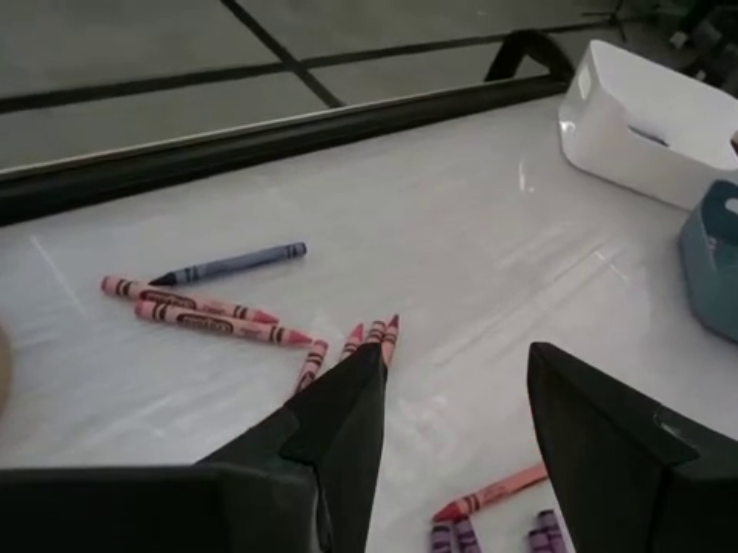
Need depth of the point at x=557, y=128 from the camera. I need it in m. About 0.541 m.
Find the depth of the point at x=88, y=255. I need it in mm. Roughly 278 mm.
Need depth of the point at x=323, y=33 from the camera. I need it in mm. It's 2185 mm away.
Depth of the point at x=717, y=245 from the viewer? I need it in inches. I'd say 18.4 in.
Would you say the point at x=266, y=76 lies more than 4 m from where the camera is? no
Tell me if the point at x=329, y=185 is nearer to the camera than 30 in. yes
